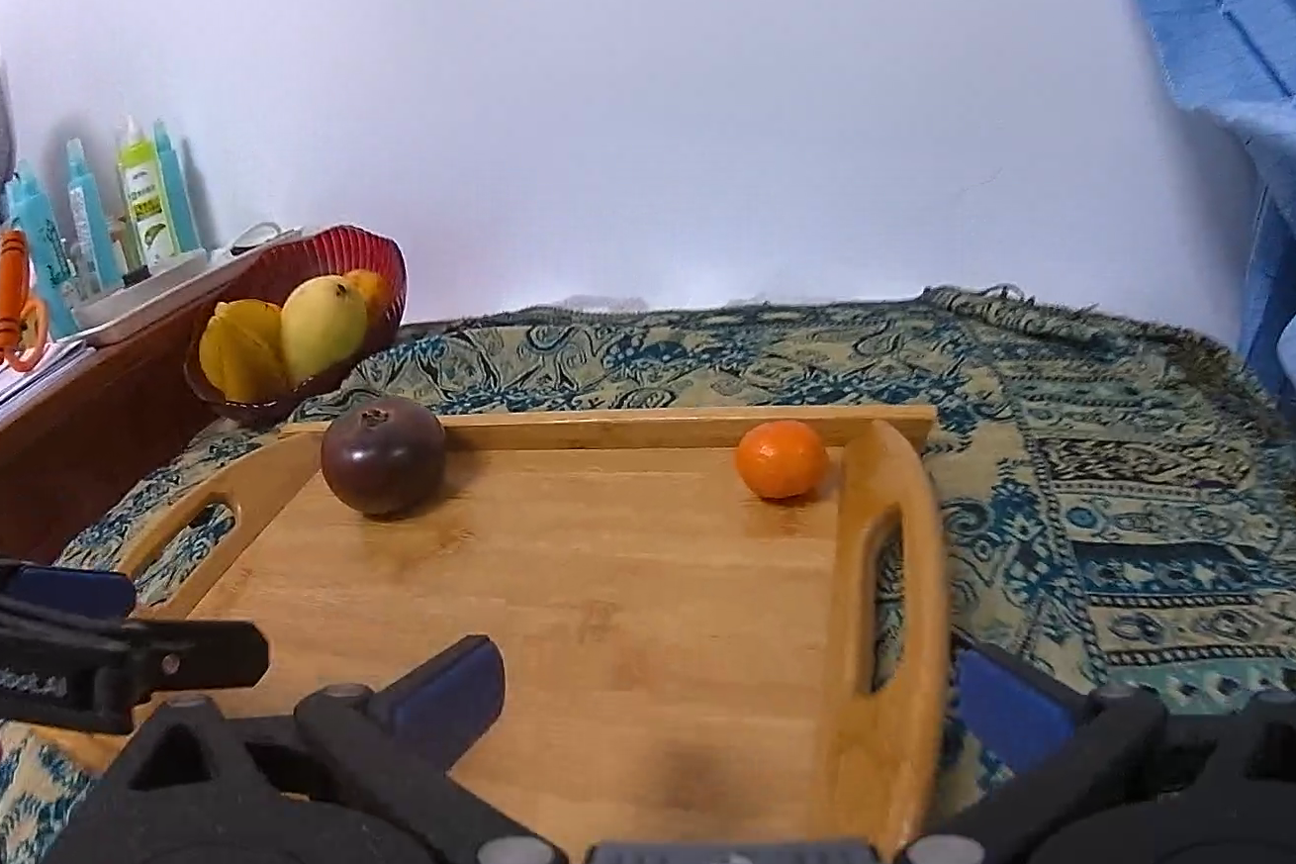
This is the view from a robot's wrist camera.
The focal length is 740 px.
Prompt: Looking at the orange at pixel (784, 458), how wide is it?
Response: 3.8cm.

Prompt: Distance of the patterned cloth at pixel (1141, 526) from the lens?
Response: 29.1cm.

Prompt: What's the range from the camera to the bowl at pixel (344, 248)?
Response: 60.1cm.

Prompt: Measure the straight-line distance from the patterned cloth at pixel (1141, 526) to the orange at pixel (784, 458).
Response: 16.2cm.

